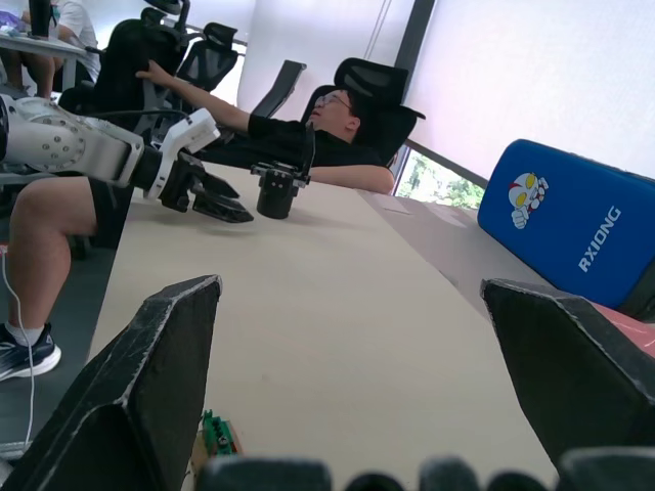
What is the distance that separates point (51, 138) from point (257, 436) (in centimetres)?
34.6

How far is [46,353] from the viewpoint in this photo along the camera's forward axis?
3.730 feet

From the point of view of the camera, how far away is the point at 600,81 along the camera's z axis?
957 mm

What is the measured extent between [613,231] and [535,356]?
592 millimetres

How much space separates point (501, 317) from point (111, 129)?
0.464 m

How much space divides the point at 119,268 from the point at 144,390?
13.19 inches

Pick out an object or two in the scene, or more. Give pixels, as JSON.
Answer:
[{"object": "seated person", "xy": [298, 138]}]

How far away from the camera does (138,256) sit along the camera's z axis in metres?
0.382

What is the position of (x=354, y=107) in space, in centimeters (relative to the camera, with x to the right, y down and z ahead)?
(8.1, -41.5, 124.4)

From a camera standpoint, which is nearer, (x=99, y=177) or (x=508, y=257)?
(x=99, y=177)

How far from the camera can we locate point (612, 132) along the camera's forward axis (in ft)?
3.030

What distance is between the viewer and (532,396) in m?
0.084

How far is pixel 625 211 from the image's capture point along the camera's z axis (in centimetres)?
54.6

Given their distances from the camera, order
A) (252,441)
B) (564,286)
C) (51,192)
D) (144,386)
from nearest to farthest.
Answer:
(144,386)
(252,441)
(564,286)
(51,192)

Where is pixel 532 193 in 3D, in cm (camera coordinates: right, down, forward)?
(35.6, -8.4, 69.8)

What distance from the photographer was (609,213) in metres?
0.567

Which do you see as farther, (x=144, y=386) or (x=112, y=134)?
(x=112, y=134)

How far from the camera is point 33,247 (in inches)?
35.11
